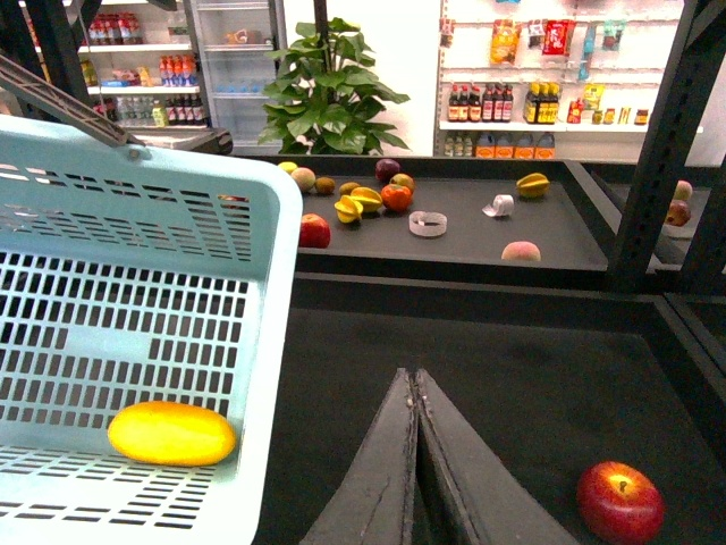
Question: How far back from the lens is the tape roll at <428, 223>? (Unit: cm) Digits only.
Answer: 114.2

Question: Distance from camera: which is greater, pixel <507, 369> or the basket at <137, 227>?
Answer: pixel <507, 369>

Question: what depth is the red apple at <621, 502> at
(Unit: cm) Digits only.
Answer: 45.5

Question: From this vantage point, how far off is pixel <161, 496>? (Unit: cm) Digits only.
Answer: 34.8

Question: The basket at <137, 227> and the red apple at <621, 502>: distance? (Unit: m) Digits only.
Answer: 0.551

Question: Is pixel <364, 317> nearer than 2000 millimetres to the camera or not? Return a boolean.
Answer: True

